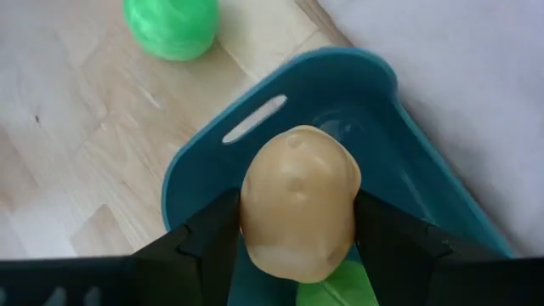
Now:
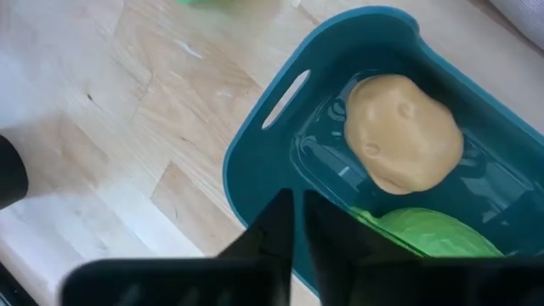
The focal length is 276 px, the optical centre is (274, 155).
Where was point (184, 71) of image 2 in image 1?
[140, 117]
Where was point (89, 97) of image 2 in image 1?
[37, 120]
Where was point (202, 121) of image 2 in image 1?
[146, 168]
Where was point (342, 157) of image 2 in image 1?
hidden
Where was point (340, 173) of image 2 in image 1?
hidden
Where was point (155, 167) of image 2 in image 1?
[85, 206]
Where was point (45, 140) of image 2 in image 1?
out of view
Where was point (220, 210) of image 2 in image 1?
hidden
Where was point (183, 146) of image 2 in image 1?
[120, 189]
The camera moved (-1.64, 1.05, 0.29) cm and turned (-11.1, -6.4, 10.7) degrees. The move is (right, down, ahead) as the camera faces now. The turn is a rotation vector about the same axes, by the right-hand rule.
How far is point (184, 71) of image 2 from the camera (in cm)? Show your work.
In image 1: (140, 117)
Lens distortion: small
With the camera's turn undone = (140, 117) rotated by (11.1, 6.4, -10.7) degrees = (163, 87)
Shift in x = 163 - 184 = -21 px
Pixels from centre = 163 - 274 = -111 px
Depth = (focal length * move right - pixels from centre * move ahead) / shift = (276 * (-1.64) - (-111) * 0.29) / (-21) = (-452.64 - (-32.19)) / (-21) = -420.45 / (-21) = 20.0 cm
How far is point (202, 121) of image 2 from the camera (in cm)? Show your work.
In image 1: (146, 168)
Lens distortion: small
With the camera's turn undone = (146, 168) rotated by (11.1, 6.4, -10.7) degrees = (181, 135)
Shift in x = 181 - 202 = -21 px
Pixels from centre = 181 - 274 = -93 px
Depth = (focal length * move right - pixels from centre * move ahead) / shift = (276 * (-1.64) - (-93) * 0.29) / (-21) = (-452.64 - (-26.97)) / (-21) = -425.67 / (-21) = 20.3 cm
